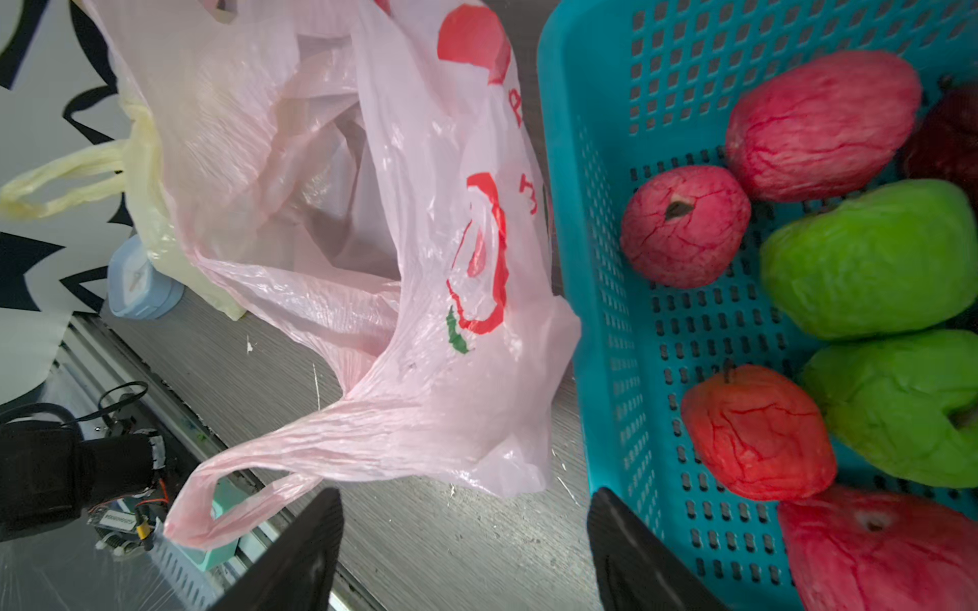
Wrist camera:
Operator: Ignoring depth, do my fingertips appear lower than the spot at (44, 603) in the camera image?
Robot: no
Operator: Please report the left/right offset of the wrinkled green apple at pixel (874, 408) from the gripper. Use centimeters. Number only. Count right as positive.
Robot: 16.9
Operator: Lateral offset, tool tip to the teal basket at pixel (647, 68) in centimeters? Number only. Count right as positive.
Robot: 9.7
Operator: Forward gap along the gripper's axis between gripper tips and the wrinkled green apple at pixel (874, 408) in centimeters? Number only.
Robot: 5.2
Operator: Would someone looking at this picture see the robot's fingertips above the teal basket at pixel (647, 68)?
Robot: no
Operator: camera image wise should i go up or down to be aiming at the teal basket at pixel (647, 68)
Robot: up
